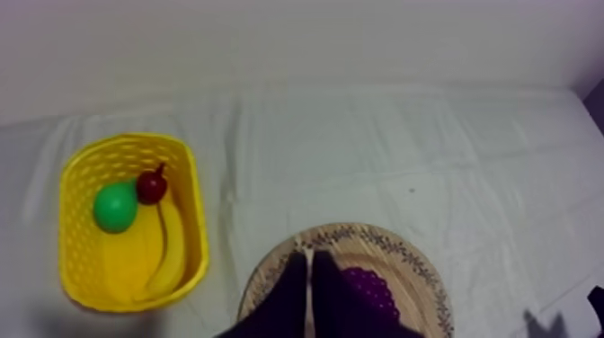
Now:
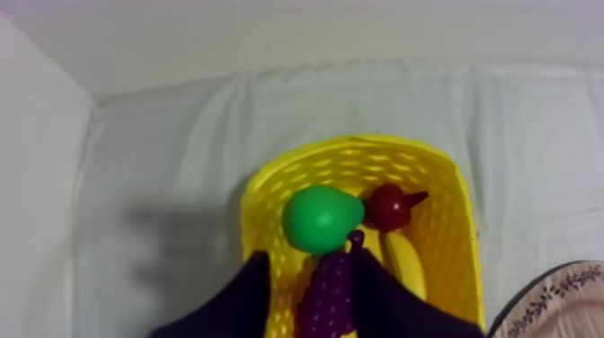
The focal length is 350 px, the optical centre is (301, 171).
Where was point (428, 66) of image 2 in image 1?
[204, 95]
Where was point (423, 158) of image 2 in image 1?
[172, 147]
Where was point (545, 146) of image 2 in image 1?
[298, 142]
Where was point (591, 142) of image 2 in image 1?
[348, 136]
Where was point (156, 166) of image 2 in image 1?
[18, 177]
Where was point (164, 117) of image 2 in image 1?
[24, 142]
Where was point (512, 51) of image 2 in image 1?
[274, 77]
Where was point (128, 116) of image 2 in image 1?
[0, 143]
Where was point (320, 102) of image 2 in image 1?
[125, 126]
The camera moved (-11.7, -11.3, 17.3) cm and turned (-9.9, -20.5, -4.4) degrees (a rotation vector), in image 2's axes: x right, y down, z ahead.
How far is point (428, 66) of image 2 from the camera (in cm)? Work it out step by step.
Match in image 1: (204, 95)
Lens distortion: too large to triangulate
Depth by eye ≈ 44.6 cm
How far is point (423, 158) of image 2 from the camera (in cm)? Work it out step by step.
Match in image 1: (172, 147)
Lens distortion: too large to triangulate
Depth by eye ≈ 31.3 cm
